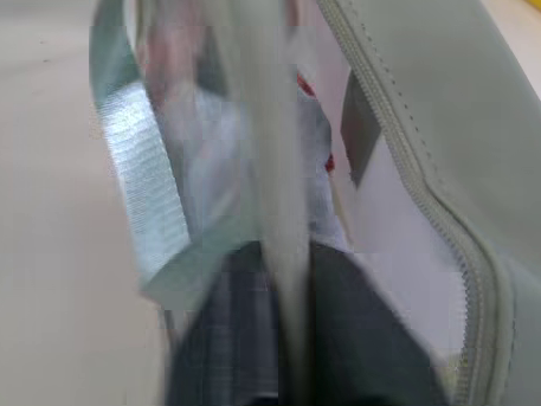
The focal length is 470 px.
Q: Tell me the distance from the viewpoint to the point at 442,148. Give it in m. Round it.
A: 0.10 m
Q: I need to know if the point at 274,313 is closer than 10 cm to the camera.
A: yes
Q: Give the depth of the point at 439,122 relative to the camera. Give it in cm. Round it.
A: 10 cm
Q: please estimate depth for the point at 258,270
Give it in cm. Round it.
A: 7 cm
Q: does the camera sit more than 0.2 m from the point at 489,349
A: no
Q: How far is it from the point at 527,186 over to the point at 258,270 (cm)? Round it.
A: 7 cm
